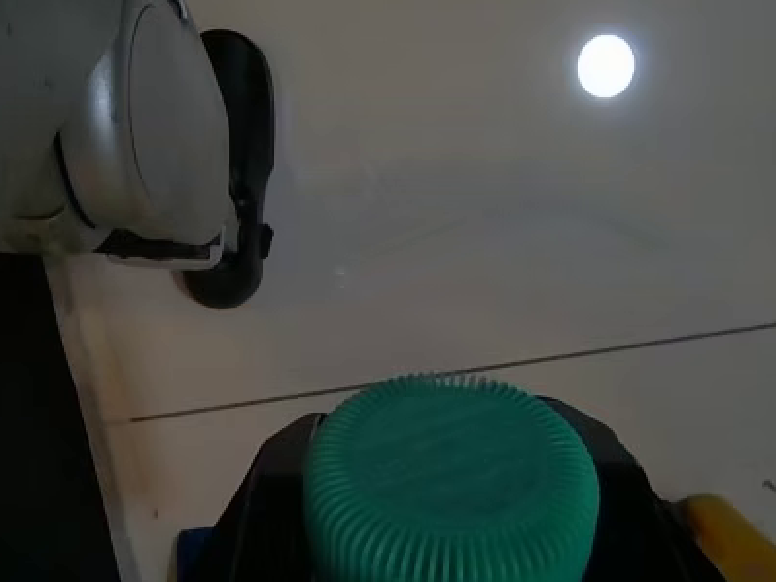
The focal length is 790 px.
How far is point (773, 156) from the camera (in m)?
0.607
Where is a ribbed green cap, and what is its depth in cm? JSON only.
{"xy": [448, 487], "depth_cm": 6.8}
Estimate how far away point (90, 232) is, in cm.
22.7
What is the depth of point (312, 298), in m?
0.611
